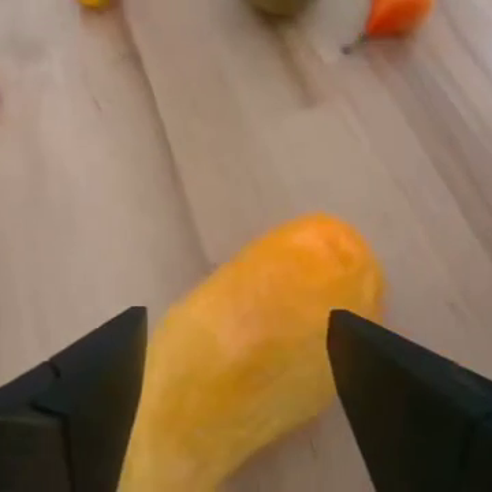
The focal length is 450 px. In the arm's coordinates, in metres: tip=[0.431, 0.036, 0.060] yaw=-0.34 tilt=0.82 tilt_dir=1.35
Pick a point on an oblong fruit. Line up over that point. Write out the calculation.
Oblong fruit: pixel (248, 340)
Going straight down, the gripper lands at: (252, 348)
Gap right in the image ≈ -0.001 m
Gap up in the image ≈ 0.002 m
Image right, in the arm's axes = (cos(yaw), sin(yaw)) = (cos(-0.34), sin(-0.34)) = (0.943, -0.333)
Image up, in the arm's axes = (-sin(yaw), cos(yaw)) = (0.333, 0.943)
Move = gap right × image right + gap up × image up = -0.001 × (0.943, -0.333) + 0.002 × (0.333, 0.943) = (0.000, 0.002) m
Goal = tip + move = (0.431, 0.036) + (0.000, 0.002) = (0.431, 0.038) m
Length of the move = √(0.000² + 0.002²) = 0.002 m
Lined up before the move (within 0.02 m)? 0.002 < 0.02, so yes
